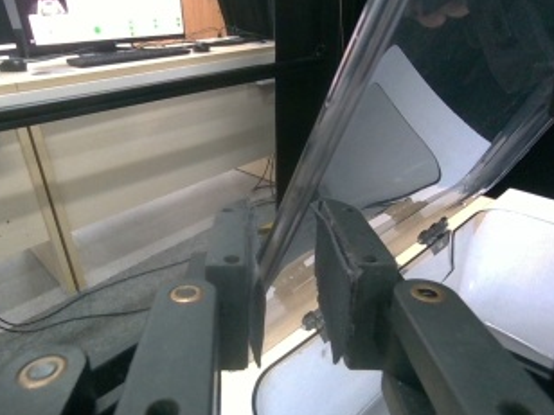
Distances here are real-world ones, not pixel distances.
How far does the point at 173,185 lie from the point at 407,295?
59.14 inches

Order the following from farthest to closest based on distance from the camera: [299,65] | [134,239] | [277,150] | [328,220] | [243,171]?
[243,171]
[134,239]
[277,150]
[299,65]
[328,220]

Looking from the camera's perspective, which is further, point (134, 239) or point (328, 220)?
point (134, 239)

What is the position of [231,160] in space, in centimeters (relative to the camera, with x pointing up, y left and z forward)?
(20.1, 20.0, 167.1)

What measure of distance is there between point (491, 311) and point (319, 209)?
260 mm

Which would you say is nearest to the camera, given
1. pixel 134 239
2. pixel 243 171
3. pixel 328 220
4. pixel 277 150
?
pixel 328 220

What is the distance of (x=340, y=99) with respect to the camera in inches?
4.56

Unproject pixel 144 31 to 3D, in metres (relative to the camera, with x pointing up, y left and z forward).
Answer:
(0.687, 0.516, 1.480)

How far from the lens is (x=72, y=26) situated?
1312 mm

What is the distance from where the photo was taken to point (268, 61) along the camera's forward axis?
1178 millimetres

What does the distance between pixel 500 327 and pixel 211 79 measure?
886mm

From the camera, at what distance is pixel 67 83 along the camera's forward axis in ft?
3.606

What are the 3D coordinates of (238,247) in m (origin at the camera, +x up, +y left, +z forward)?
(-0.008, 0.008, 0.081)

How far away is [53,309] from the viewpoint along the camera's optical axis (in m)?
1.274

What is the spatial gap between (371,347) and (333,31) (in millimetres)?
1294

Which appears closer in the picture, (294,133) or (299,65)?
(299,65)

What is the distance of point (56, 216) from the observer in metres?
1.206

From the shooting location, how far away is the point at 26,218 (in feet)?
3.709

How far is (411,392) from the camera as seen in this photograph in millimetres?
70

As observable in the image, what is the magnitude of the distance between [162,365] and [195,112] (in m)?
1.478

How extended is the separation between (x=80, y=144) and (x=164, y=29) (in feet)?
2.111

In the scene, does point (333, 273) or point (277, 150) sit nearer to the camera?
point (333, 273)

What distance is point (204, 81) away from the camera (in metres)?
0.993
